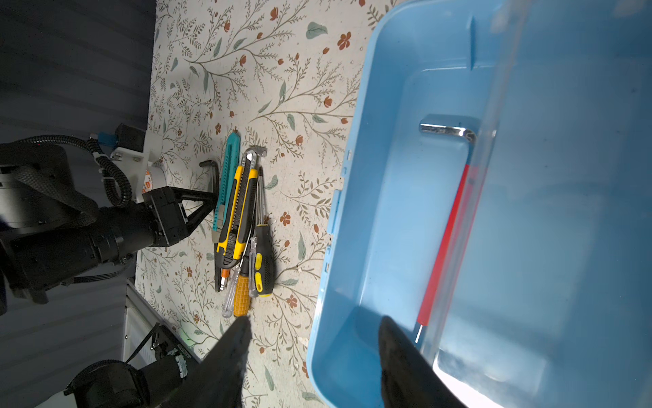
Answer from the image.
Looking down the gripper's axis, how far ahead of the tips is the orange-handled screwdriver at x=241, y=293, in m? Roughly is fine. 0.16 m more.
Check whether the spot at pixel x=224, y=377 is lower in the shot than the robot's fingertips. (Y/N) Y.
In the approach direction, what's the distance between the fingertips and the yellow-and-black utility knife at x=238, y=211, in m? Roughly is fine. Around 0.22 m to go.
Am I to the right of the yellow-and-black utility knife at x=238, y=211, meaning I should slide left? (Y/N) Y
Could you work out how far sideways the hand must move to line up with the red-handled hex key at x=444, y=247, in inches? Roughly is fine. About 4 in to the right.
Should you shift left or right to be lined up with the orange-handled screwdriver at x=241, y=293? Left, no doubt.
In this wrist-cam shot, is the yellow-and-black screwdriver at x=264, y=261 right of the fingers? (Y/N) N
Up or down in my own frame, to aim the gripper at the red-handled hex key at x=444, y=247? In the tool frame, pointing straight at the red-handled hex key at x=444, y=247 requires the gripper to move down.
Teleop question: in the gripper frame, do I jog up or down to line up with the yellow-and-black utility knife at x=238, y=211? Move down.
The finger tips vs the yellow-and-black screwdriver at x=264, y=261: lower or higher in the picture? The finger tips are lower in the picture.
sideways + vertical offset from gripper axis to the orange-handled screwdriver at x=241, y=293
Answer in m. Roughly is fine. To center the orange-handled screwdriver at x=241, y=293 on the tool axis, the gripper moves 0.10 m to the left and 0.16 m down.
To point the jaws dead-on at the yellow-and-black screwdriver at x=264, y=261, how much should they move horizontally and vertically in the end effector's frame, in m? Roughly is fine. It's 0.06 m to the left and 0.11 m down.
